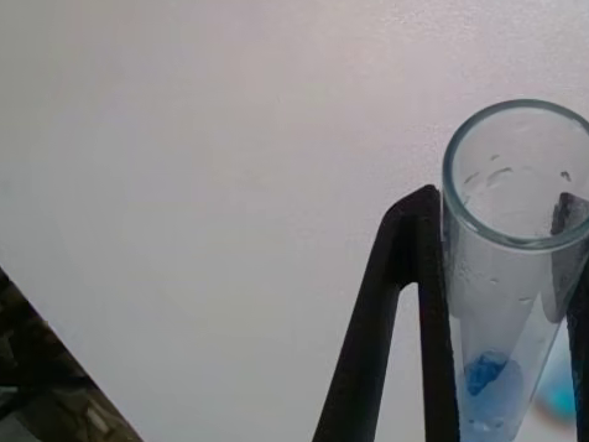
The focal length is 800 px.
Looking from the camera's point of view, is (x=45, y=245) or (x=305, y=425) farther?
(x=45, y=245)

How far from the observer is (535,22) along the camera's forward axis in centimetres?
19.0

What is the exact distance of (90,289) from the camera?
1.347 ft

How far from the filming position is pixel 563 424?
238 millimetres

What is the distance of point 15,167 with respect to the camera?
1.326 feet

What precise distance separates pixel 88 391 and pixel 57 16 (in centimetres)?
238.9

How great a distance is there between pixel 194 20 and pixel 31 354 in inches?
93.14

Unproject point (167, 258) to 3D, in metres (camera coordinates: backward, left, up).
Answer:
(-0.351, 0.051, -0.016)

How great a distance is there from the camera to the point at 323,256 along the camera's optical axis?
11.10 inches

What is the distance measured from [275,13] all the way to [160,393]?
231 mm

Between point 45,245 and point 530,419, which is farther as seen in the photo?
point 45,245

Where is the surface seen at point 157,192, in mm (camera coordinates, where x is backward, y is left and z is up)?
(-334, 52, 11)

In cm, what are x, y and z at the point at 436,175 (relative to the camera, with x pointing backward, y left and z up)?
(-23.2, -4.2, 1.3)

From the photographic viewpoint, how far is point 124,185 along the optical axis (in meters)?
0.348

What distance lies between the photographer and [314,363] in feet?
1.029

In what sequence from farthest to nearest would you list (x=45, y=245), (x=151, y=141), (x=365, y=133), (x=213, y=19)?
(x=45, y=245) → (x=151, y=141) → (x=213, y=19) → (x=365, y=133)

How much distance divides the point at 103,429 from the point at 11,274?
230.8 centimetres

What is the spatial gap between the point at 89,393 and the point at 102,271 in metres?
2.299

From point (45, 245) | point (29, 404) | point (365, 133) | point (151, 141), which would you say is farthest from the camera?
point (29, 404)

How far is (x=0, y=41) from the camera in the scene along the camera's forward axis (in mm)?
361

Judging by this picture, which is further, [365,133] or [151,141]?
[151,141]

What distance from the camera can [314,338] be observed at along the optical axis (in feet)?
1.007

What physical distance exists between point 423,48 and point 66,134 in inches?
7.67
